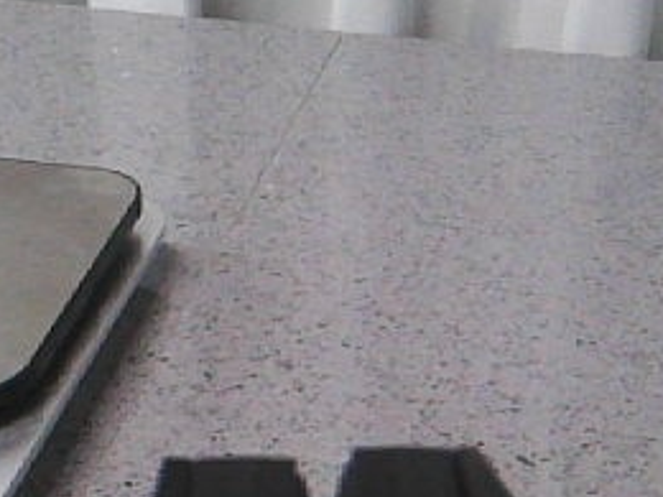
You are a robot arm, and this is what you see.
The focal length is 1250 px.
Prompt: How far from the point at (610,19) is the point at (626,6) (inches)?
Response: 0.4

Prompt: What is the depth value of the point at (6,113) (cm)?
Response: 59.8

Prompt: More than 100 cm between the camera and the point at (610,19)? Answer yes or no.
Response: no

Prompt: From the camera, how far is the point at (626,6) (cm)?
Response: 68.6

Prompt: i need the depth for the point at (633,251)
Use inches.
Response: 19.8

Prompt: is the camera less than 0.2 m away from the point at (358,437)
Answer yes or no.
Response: no

